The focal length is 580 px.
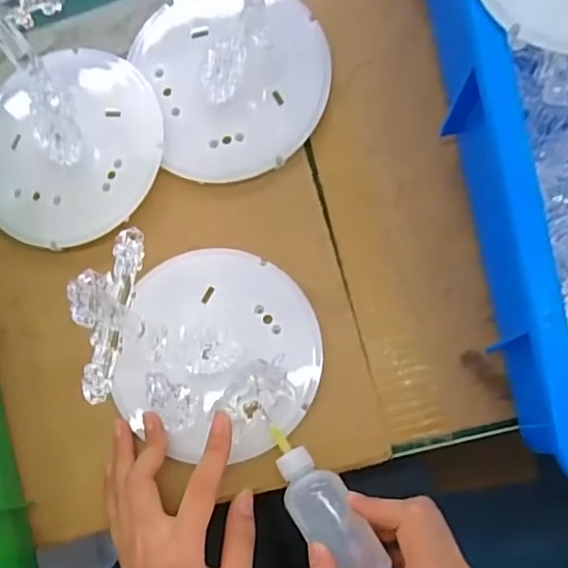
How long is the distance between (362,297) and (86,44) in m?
0.254

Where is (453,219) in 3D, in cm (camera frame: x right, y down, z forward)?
(9.8, -3.2, 38.1)

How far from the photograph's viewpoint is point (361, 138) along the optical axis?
40.1 centimetres

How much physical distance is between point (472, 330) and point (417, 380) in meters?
0.044

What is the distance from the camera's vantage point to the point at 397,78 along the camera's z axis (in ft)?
1.341

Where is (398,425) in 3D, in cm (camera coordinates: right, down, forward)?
(6.6, 8.7, 34.5)

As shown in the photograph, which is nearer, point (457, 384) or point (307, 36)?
point (457, 384)

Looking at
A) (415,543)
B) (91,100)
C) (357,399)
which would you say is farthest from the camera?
(91,100)

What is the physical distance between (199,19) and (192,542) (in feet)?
1.083

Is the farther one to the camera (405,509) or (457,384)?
(457,384)

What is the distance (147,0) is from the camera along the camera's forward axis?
43.5 cm

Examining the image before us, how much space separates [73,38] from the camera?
430 millimetres

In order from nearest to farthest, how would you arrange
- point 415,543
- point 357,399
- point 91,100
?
1. point 415,543
2. point 357,399
3. point 91,100

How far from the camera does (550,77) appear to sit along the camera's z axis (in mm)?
346

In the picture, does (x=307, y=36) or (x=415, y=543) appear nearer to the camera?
(x=415, y=543)

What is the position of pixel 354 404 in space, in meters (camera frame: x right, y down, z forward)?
(0.041, 0.075, 0.349)

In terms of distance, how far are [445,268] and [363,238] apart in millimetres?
52

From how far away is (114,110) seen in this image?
1.289 ft

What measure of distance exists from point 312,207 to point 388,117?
0.073 metres

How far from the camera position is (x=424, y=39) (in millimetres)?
415

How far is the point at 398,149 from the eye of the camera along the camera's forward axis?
39.8cm

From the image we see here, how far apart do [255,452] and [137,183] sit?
186mm

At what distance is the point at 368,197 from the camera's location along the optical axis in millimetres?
391
